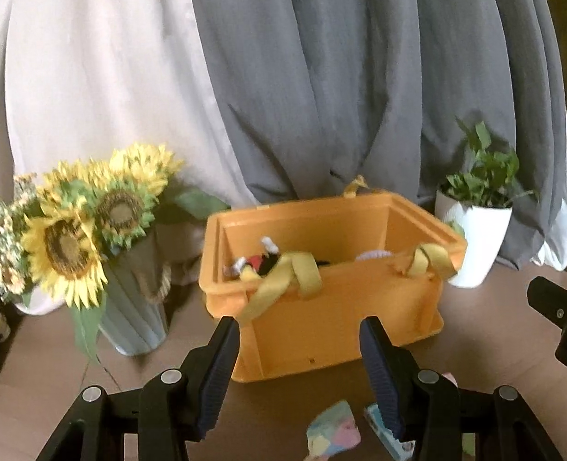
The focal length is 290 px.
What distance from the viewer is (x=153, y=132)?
367mm

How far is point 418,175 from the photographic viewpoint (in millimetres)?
459

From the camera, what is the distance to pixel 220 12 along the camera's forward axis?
1.083ft

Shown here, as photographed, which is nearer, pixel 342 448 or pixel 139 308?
pixel 342 448

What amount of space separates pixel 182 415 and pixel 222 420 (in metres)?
0.24

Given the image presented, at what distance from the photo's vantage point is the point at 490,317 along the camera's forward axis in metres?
0.34

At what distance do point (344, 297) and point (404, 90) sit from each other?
31.5 centimetres

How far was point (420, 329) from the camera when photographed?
0.32m

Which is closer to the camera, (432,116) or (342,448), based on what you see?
(342,448)

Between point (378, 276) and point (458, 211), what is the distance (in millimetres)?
208

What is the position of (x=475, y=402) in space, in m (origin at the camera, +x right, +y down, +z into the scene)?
(0.056, 0.050, 0.057)

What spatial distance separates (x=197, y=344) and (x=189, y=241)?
175 millimetres

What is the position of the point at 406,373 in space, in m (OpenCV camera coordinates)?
(0.038, 0.044, 0.074)

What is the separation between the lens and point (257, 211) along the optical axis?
0.40m

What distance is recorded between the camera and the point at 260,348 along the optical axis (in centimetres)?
28.3

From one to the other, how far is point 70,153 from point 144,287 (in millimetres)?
236

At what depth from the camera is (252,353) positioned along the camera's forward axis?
0.27 m

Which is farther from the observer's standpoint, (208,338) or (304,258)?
(208,338)

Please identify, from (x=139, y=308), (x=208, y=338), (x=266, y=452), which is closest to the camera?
(x=266, y=452)

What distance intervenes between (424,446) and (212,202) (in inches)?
15.81

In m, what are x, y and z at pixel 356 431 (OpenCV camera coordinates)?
(0.063, 0.176, 0.198)

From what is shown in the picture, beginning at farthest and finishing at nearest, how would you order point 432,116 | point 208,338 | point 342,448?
point 432,116, point 208,338, point 342,448

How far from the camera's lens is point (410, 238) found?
0.37 meters
